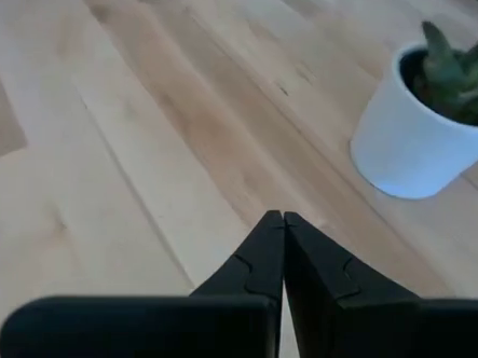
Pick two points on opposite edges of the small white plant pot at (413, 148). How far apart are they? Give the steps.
Physical size: about 6.7 cm
Opposite edges: (372, 98), (471, 164)
Apparent size = sqrt((471 - 372)^2 + (164 - 98)^2) = 119 px
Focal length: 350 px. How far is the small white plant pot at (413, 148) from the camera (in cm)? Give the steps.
Distance = focal length * physical size / apparent size = 350 * 6.7 / 119 = 19.7 cm
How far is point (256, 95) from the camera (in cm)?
27.1
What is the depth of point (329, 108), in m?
0.272
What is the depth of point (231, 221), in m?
0.209
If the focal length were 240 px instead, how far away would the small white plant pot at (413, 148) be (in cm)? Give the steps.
Distance = focal length * physical size / apparent size = 240 * 6.7 / 119 = 13.5 cm
